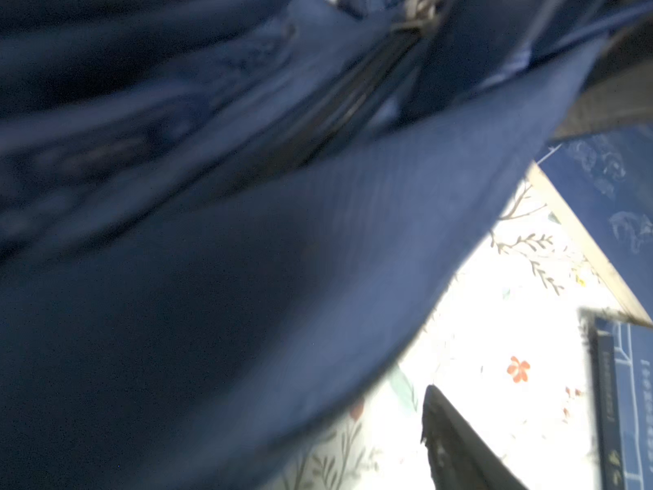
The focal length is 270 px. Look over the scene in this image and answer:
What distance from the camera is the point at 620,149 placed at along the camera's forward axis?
0.614 ft

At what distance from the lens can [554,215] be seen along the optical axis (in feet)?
0.571

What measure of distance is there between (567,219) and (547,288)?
45mm

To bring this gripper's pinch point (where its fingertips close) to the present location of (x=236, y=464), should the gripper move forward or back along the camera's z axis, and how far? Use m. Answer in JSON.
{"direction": "back", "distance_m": 0.047}

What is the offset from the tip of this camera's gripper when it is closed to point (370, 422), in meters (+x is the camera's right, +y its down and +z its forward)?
(0.019, 0.024, 0.029)

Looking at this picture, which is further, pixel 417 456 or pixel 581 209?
pixel 581 209

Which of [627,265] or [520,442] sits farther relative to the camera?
[627,265]

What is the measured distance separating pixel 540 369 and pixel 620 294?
0.079 meters

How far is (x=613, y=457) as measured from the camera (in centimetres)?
13.7

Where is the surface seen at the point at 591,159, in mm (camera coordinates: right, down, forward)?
(178, -54, 179)

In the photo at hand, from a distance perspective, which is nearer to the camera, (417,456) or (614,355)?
(417,456)

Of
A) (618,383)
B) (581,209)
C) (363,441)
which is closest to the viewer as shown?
(363,441)

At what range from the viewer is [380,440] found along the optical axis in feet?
0.400

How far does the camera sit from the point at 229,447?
32 mm

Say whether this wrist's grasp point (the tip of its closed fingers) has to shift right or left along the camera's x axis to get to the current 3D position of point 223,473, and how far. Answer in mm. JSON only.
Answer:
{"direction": "left", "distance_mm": 20}

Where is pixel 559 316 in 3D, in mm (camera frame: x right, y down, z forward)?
(134, 39, 155)

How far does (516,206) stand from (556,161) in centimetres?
4.0

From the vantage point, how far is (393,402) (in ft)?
0.416

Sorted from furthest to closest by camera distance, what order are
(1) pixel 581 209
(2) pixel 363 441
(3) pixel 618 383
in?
(1) pixel 581 209 > (3) pixel 618 383 > (2) pixel 363 441

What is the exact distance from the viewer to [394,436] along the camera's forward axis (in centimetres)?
12.3

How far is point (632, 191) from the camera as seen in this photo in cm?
17.7

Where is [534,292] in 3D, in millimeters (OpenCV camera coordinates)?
(121, 26, 156)

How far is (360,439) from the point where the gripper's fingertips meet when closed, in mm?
42

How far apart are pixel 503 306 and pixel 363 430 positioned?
9.8 cm

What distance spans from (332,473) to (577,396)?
5.38 inches

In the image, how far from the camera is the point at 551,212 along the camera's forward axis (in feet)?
0.571

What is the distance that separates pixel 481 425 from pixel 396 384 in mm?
47
